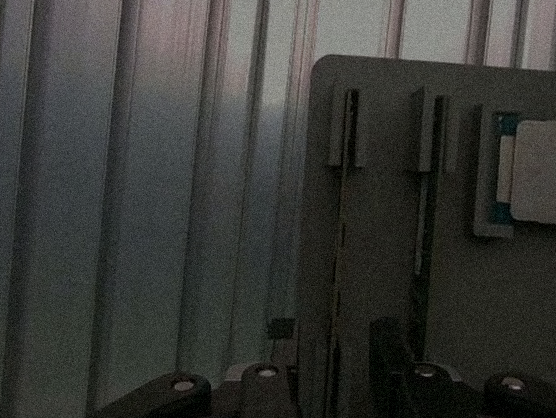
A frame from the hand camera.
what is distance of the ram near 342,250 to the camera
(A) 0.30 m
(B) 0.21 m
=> (B)
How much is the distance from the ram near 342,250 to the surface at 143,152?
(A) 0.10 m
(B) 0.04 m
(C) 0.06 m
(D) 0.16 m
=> (A)
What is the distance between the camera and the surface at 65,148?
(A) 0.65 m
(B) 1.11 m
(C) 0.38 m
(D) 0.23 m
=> (D)
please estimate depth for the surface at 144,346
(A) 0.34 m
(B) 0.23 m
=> (B)
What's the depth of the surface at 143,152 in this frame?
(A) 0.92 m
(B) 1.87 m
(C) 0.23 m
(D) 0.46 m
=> (C)
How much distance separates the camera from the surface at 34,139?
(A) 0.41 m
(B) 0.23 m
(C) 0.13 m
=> (B)
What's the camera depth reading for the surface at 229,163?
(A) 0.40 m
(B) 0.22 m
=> (B)
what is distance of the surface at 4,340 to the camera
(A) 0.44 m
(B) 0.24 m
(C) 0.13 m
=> (B)
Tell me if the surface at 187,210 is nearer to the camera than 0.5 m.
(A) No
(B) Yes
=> (B)
